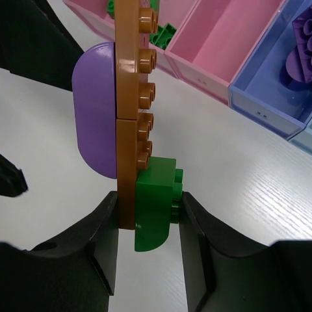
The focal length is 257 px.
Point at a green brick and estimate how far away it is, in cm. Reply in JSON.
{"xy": [153, 202], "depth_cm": 13.0}
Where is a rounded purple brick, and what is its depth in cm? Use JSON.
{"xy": [95, 117], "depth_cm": 11.4}
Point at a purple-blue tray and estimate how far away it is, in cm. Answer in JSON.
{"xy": [260, 104], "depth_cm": 22.4}
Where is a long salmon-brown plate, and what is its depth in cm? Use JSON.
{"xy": [129, 97], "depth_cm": 10.8}
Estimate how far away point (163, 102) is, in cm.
32.9
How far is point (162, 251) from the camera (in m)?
0.316
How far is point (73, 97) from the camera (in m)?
0.112
